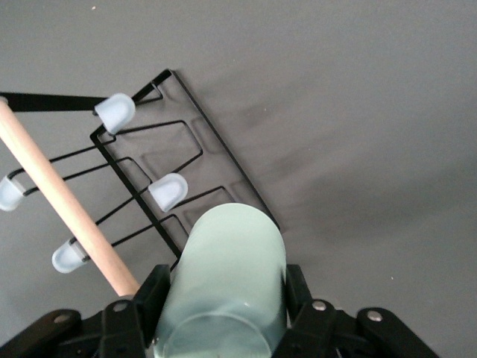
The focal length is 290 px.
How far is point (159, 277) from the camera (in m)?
0.142
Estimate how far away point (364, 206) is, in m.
0.329
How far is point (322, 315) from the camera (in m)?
0.107
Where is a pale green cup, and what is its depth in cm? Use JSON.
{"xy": [224, 311], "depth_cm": 11.2}
